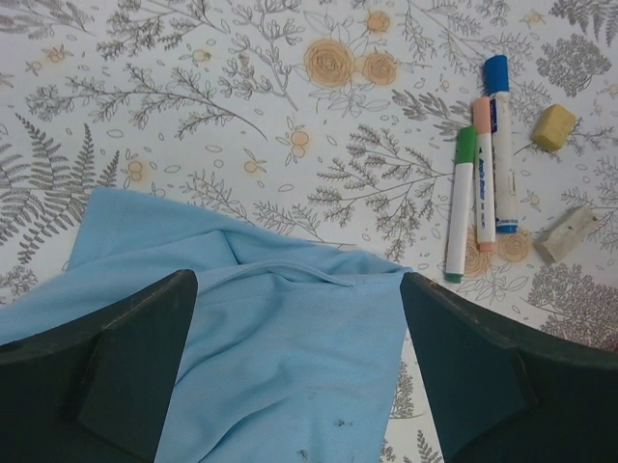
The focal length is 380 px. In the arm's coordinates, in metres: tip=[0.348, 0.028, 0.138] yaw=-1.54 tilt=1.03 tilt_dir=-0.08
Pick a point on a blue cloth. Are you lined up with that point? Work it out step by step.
Blue cloth: at (288, 370)
Where the gripper would land, going straight down: (272, 283)
Gap right in the image ≈ 0.013 m
Gap up in the image ≈ -0.055 m
Image right, in the arm's axes = (cos(yaw), sin(yaw)) = (cos(-1.54), sin(-1.54)) = (0.031, -1.000)
Image up, in the arm's axes = (-sin(yaw), cos(yaw)) = (1.000, 0.031)
Move = gap right × image right + gap up × image up = 0.013 × (0.031, -1.000) + (-0.055) × (1.000, 0.031) = (-0.055, -0.015) m
Goal = tip + move = (0.348, 0.028) + (-0.055, -0.015) = (0.293, 0.013) m
Length of the move = √((-0.055)² + (-0.015)²) = 0.057 m
Lined up (within 0.02 m)? 0.057 ≥ 0.02, so no
